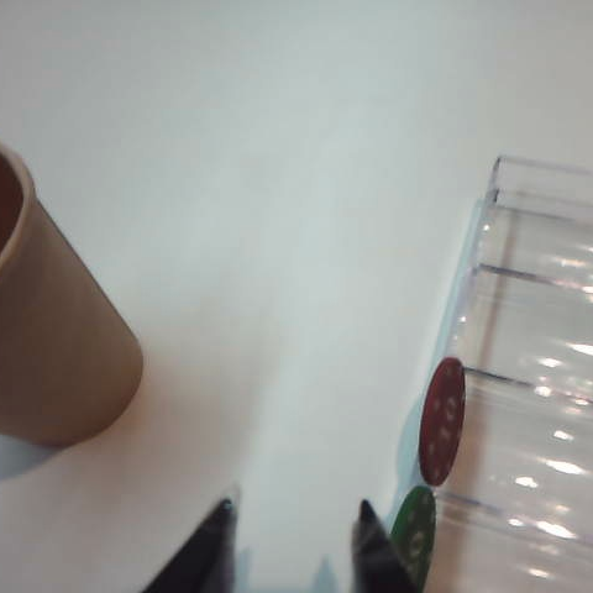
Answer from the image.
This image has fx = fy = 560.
Question: Are the gripper and the tan paper cup at [30, 334] aligned to within 2.9 cm?
Answer: no

Question: Relative to my gripper, is the green chip at [413, 531] on the left or the right?
Answer: right

Question: I need the approach-axis distance from the fingertips to the tan paper cup at [30, 334]. Use centimetres.
Answer: 5.3 cm

